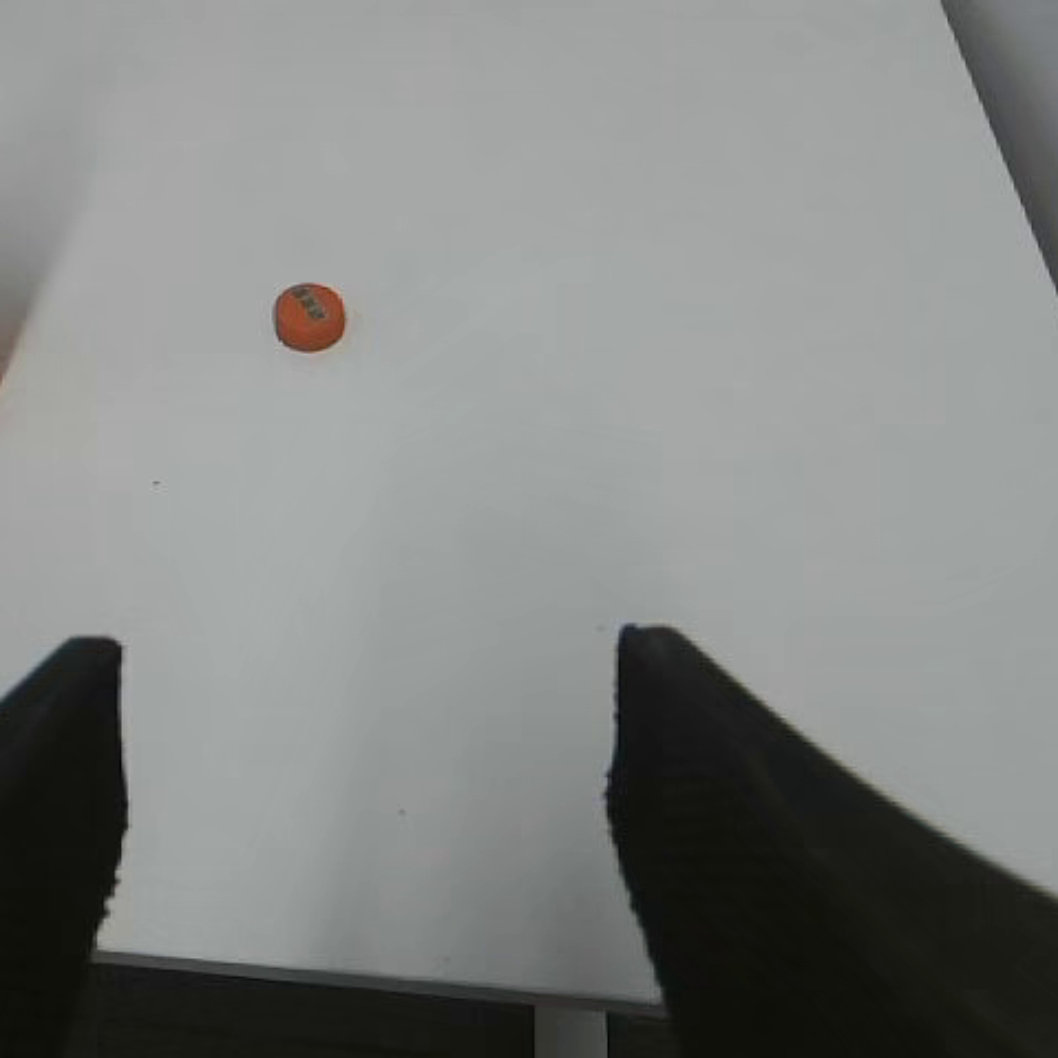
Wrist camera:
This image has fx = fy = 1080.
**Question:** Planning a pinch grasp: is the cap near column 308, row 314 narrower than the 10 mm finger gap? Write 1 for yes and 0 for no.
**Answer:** 0

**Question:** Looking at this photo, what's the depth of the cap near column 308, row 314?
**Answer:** The camera is 444 mm from the cap near column 308, row 314.

